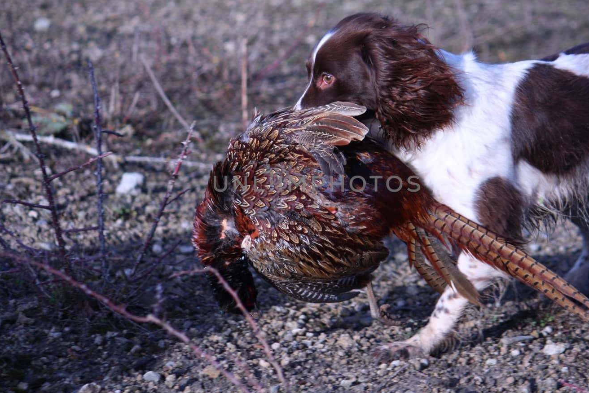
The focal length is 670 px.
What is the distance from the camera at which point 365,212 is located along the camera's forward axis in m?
2.68

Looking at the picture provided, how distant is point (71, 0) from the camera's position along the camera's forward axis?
23.2 ft

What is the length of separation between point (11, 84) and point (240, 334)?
2.99m

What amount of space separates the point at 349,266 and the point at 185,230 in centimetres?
138

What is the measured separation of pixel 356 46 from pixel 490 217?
899 mm

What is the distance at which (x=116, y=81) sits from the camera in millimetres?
4723

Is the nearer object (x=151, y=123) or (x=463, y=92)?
(x=463, y=92)

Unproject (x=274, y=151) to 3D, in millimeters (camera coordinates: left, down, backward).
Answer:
(82, -180, -2702)

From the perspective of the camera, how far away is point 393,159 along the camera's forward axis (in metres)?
2.79

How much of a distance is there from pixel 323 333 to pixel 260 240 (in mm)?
711

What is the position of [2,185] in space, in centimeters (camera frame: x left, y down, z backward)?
(170, -7, -398)

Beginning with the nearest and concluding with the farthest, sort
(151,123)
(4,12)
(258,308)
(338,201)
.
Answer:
(338,201)
(258,308)
(151,123)
(4,12)

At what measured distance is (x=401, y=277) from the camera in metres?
3.69

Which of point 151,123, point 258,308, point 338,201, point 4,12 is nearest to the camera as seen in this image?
point 338,201

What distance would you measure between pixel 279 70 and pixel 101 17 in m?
2.02

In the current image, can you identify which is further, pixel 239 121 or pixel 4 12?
pixel 4 12

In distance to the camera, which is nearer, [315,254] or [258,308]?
[315,254]

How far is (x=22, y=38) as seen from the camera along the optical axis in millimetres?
6032

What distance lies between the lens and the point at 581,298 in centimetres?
256

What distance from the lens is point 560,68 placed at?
296cm

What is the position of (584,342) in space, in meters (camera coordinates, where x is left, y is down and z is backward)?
(-1.33, 0.67, -3.06)

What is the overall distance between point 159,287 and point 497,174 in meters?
1.41

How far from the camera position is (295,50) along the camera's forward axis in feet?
21.2
